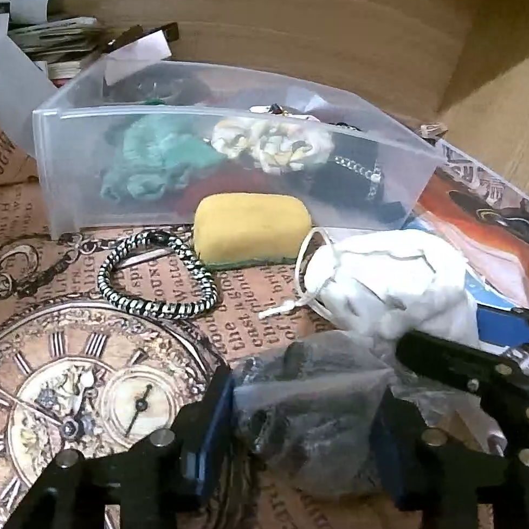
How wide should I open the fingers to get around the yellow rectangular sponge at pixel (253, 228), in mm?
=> The width across the yellow rectangular sponge at pixel (253, 228) works out to 40 millimetres.
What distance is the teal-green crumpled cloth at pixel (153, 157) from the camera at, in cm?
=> The camera is separated from the teal-green crumpled cloth at pixel (153, 157) by 14.8 centimetres.
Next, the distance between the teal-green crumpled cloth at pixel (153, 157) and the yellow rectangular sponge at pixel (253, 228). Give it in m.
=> Straight-line distance, the teal-green crumpled cloth at pixel (153, 157) to the yellow rectangular sponge at pixel (253, 228): 0.065 metres.
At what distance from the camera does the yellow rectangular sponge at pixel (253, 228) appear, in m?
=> The estimated depth of the yellow rectangular sponge at pixel (253, 228) from the camera is 0.165 metres.
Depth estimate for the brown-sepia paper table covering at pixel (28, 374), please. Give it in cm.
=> The range from the camera to the brown-sepia paper table covering at pixel (28, 374) is 10.1 centimetres.
